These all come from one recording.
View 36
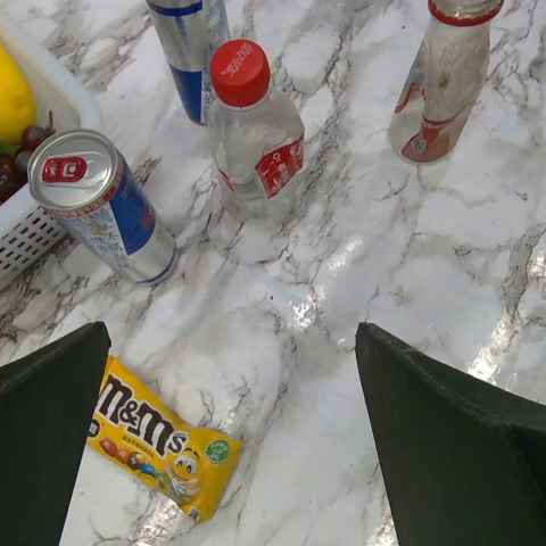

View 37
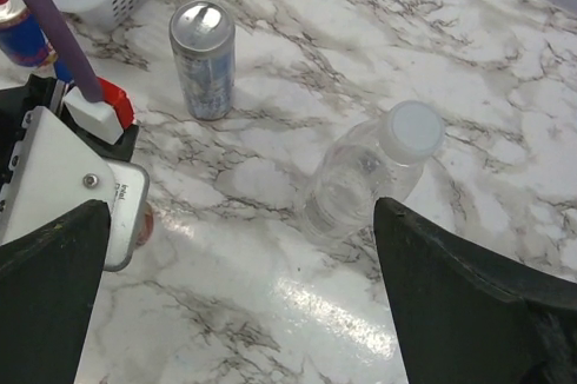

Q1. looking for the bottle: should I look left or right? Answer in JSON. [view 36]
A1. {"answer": "right"}

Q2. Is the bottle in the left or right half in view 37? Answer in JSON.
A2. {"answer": "right"}

